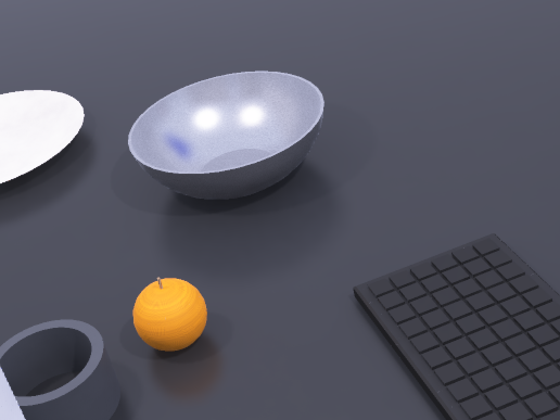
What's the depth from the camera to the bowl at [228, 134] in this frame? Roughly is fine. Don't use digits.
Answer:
One hundred seven centimetres.
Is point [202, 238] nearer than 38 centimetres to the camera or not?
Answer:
No.
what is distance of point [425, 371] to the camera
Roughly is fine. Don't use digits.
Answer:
Seventy-two centimetres.
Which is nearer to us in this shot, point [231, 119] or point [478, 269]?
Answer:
Point [478, 269].
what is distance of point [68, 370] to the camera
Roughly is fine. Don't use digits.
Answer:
Eighty-one centimetres.
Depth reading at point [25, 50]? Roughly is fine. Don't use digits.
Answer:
One hundred forty-one centimetres.
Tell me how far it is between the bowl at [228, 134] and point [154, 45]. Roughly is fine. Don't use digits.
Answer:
Thirty-two centimetres.
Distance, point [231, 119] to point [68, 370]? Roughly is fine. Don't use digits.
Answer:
Thirty-seven centimetres.
